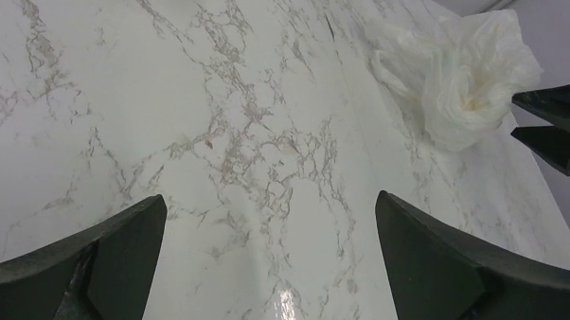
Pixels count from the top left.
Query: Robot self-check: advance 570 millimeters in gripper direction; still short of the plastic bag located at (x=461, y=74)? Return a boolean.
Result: false
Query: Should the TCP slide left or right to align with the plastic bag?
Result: right
